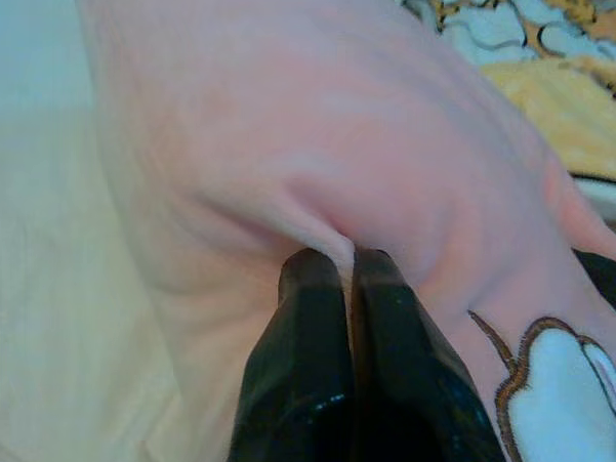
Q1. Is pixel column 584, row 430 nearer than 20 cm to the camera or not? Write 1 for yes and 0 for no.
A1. 1

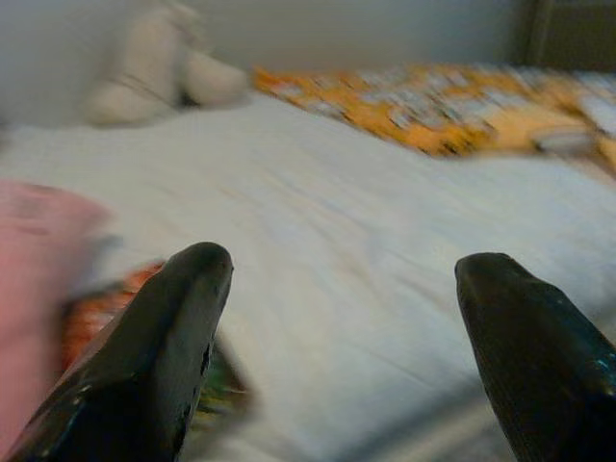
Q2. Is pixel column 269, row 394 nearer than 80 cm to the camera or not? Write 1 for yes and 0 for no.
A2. 1

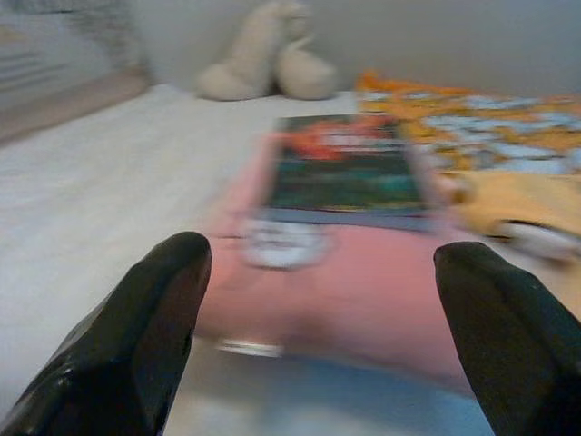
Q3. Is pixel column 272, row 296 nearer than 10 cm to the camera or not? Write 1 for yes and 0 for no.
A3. 0

